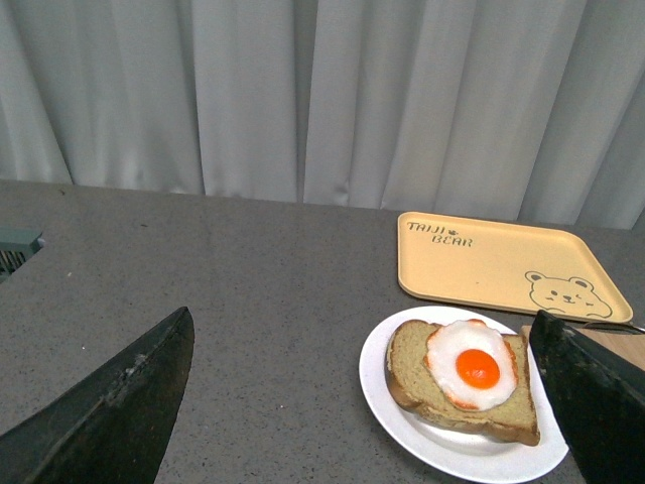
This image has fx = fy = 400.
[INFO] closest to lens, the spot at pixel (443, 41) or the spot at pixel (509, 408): The spot at pixel (509, 408).
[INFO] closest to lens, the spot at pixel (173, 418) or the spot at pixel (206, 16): The spot at pixel (173, 418).
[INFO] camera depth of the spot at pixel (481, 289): 0.568 meters.
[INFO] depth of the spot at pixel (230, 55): 0.617 meters.
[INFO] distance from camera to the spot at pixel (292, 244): 0.642 meters.
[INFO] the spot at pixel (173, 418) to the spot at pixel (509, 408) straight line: 0.363 meters.
